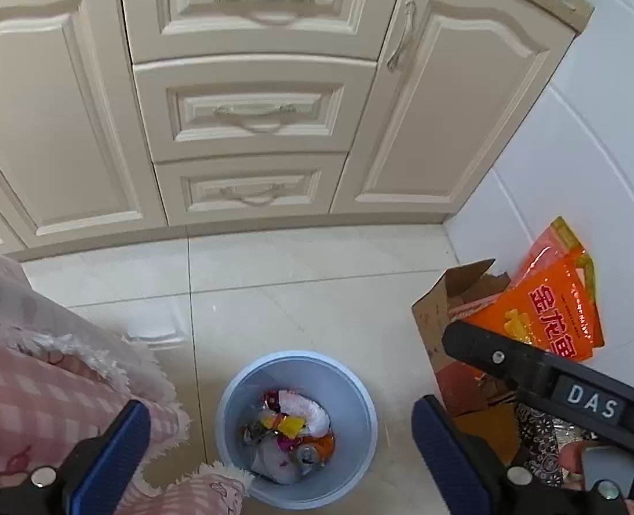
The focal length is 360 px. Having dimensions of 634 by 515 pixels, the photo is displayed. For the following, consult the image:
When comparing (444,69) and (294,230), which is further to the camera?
(294,230)

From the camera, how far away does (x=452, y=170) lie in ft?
2.82

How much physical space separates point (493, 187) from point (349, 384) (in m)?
0.66

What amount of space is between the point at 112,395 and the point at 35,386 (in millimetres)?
89

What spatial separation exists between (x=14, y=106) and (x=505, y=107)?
969 millimetres

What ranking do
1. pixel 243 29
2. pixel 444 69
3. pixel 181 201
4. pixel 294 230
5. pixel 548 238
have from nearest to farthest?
pixel 243 29 < pixel 444 69 < pixel 548 238 < pixel 181 201 < pixel 294 230

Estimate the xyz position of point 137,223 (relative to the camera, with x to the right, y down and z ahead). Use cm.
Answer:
(-42.7, -9.3, 78.3)

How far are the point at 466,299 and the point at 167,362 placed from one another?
30.42 inches

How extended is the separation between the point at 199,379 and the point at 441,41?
0.85 meters

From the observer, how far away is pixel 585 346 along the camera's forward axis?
568mm

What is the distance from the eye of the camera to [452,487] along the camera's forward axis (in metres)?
0.07

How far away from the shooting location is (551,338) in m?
0.62

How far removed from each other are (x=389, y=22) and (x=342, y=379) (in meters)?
0.60

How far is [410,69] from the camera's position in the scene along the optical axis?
1.891 ft

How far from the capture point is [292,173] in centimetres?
77.5

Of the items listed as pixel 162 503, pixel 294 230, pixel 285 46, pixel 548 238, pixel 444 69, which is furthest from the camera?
pixel 294 230

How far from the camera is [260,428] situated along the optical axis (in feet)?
2.12

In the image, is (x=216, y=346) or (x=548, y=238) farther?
(x=216, y=346)

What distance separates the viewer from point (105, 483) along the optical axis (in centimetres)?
6.3

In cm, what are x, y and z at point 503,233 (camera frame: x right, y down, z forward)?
(49.2, -7.7, 85.3)

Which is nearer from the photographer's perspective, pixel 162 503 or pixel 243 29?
pixel 162 503

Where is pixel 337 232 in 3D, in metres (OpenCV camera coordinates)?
(0.059, -0.073, 1.024)

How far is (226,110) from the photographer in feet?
1.93
